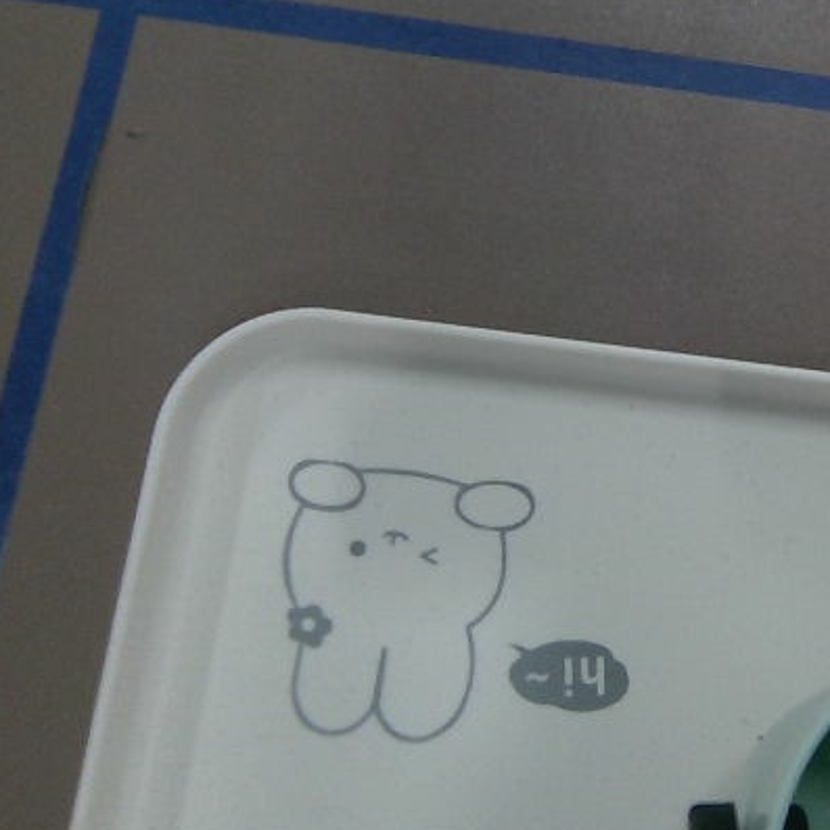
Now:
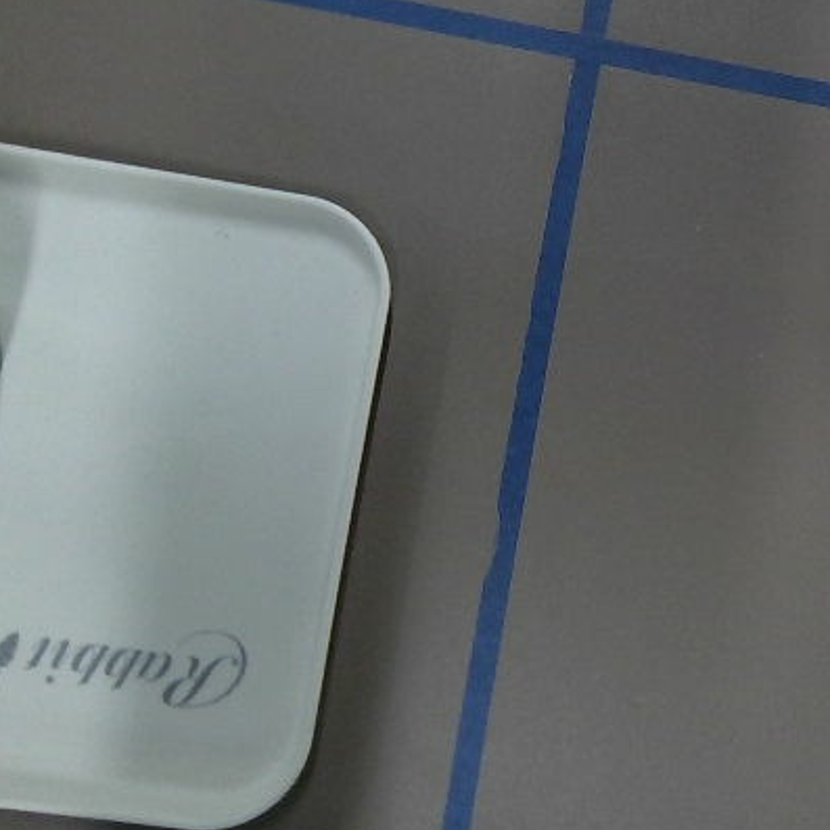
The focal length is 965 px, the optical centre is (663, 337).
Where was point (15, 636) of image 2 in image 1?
out of view
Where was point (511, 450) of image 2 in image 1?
out of view
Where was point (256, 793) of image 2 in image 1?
out of view
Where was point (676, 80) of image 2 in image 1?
out of view
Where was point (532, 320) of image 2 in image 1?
out of view
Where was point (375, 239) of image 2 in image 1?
out of view
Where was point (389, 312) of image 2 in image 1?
out of view
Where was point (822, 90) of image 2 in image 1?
out of view
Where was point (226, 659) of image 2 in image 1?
out of view
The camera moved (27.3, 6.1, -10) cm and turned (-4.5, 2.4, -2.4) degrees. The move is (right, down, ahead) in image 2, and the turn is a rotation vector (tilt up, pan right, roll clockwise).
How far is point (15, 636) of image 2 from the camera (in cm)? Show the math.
Match in image 1: out of view, so can't triangulate
Depth ~ 33.9 cm
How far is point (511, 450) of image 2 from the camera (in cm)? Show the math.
Match in image 1: out of view, so can't triangulate
Depth ~ 36.5 cm
